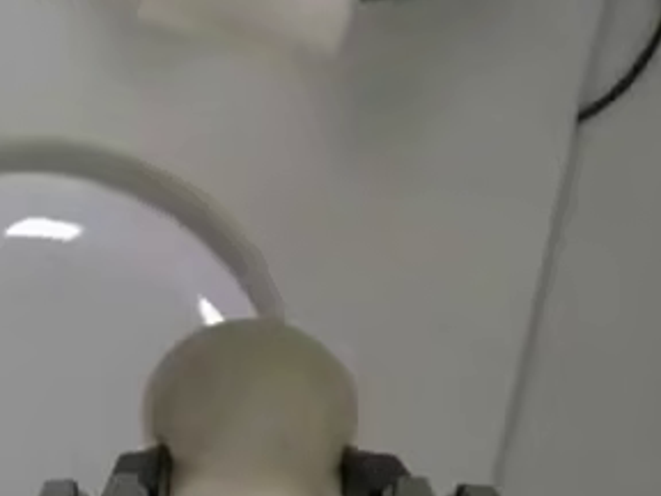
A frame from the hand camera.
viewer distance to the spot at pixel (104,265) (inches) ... 17.8
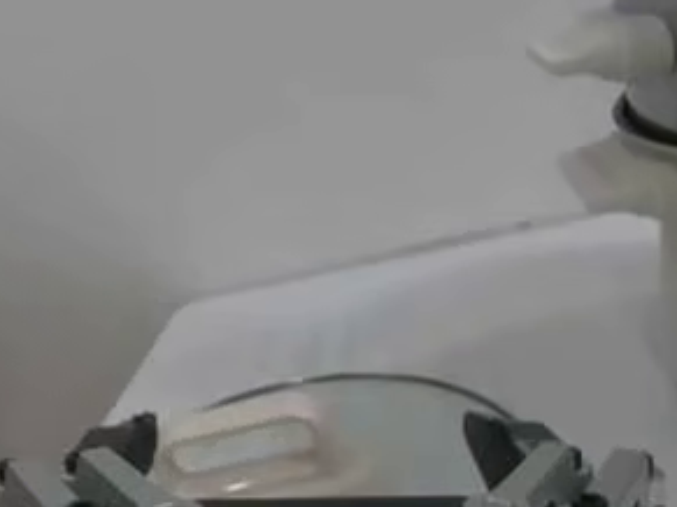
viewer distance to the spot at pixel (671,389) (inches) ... 16.1
